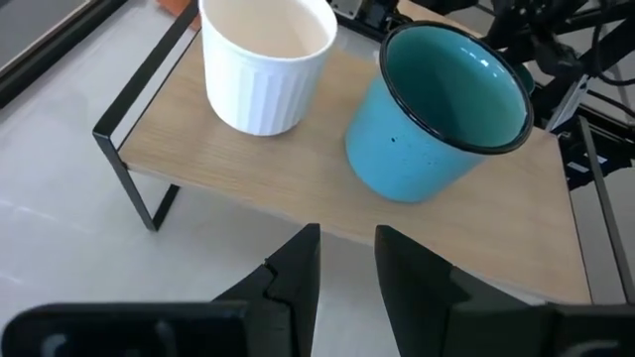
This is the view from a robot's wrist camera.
Give me the width of the teal mug at column 444, row 115, please. Tell me briefly.
The teal mug at column 444, row 115: about 134 millimetres.
